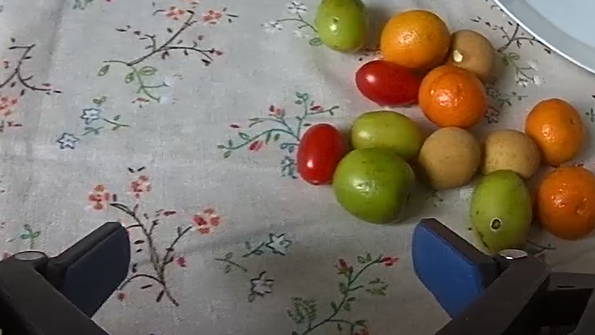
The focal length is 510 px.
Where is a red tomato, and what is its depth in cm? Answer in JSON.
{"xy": [323, 147], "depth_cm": 20.5}
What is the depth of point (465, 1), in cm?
29.3
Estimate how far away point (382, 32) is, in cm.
24.2
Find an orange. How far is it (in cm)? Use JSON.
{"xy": [568, 196], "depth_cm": 18.8}
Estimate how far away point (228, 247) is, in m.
0.191
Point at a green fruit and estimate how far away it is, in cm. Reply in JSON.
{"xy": [372, 181], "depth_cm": 18.6}
